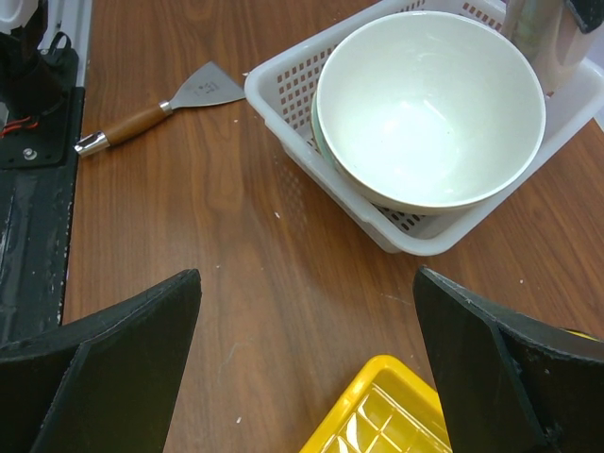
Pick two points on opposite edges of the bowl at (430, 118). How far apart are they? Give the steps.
True size ≈ 18.1 cm
Edge pixels: (316, 113), (545, 113)
Apparent size = 545 − 316 = 229 px
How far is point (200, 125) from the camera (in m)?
0.480
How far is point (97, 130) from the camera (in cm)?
43.6
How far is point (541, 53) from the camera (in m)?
0.361
